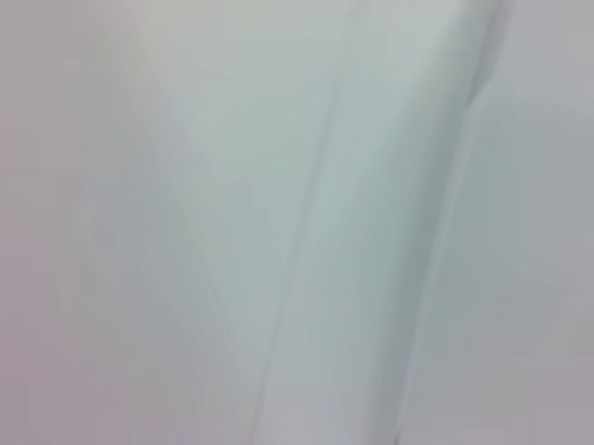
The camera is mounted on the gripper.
For pixel (39, 395) and pixel (432, 196), whose distance to the camera is larger?
pixel (432, 196)
How far does pixel (181, 148) lie from the point of view of this shot (cm)? Round it. Don't use digits.
forty-three centimetres
Can you tell how far pixel (420, 44) is from the camera (cm)? Round it. Don't use digits.
sixty-eight centimetres
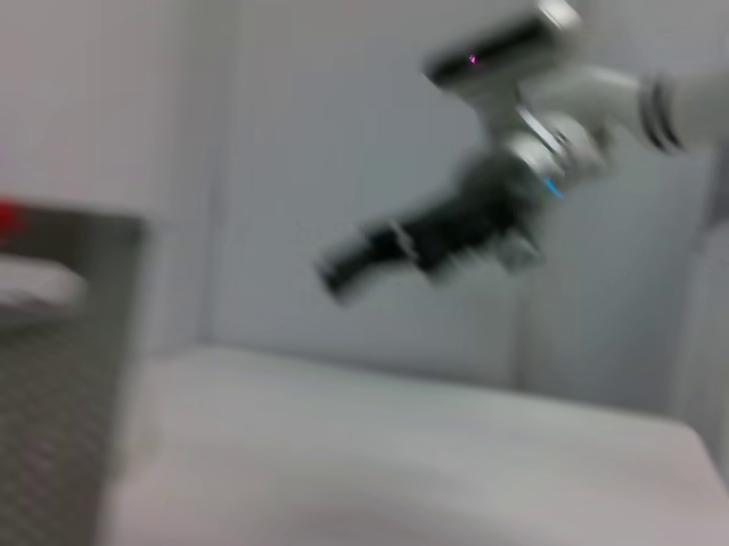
For pixel (625, 214) and pixel (381, 474), whose distance to the camera is larger?
pixel (625, 214)
How far does pixel (221, 143) lie from the point of view of this shot (cm)? Round it. Don't use digits.
eighty-eight centimetres
Can you tell how far pixel (96, 123) is from the camera (cm)? Round it. Don't use digits.
sixty-nine centimetres
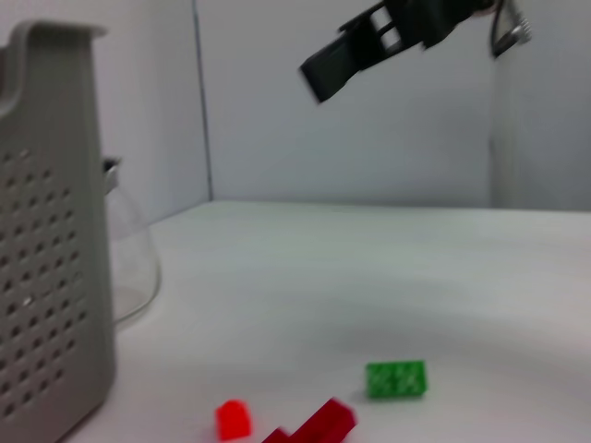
For pixel (497, 356) and pixel (61, 101), whose distance to the camera is larger?
pixel (497, 356)
How far does pixel (162, 43) lie from the point of view of this shot (cm)? Round it. Don't use digits.
seventy-two centimetres
Can you tell how far pixel (452, 80) is from the camera (cm)? Round it. Don't use digits.
seventy centimetres
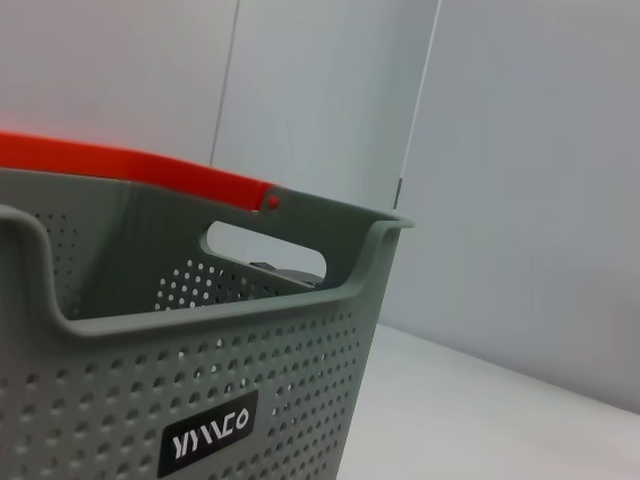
For pixel (35, 335) and pixel (231, 83), whose distance to the camera is larger?
pixel (231, 83)
How far does pixel (530, 425) lie from the point of view of this shot (cm)? Round it. Don't use digits.
sixty-nine centimetres
Can you tell how far pixel (212, 143) is from the camera (cm)? Round it. Don't use digits.
sixty-two centimetres
